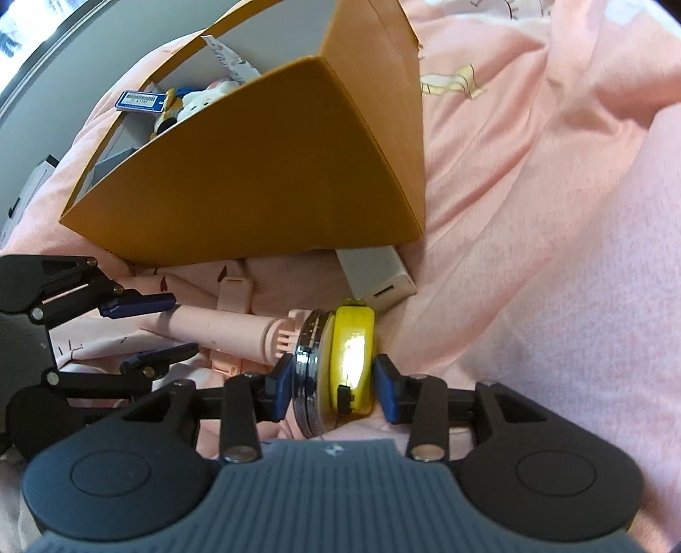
Prompt: How far apart, point to point, are the small white block at pixel (379, 277) and pixel (570, 235)? Report lengths in cm. Roughly is fine. Tell me briefly.
Response: 10 cm or so.

Prompt: camera to the yellow tape measure at pixel (351, 353) distance pls
Report lengths in cm. Roughly is fine. Tell me briefly.
Response: The yellow tape measure at pixel (351, 353) sits about 15 cm away.

Prompt: So how far away from us is pixel (512, 223) in this picture? Report lengths in cm. Roughly is fine. Tell me briefly.
Response: 13 cm, roughly.

Prompt: So how far away from us is the blue tag at pixel (141, 101) in this picture? Report lengths in cm. Roughly is fine. Tell me briefly.
Response: Roughly 27 cm from the viewpoint.

Prompt: Camera-to-pixel (88, 272) range? Report lengths in cm. Roughly is fine. Tell me briefly.
Response: The depth is 17 cm.

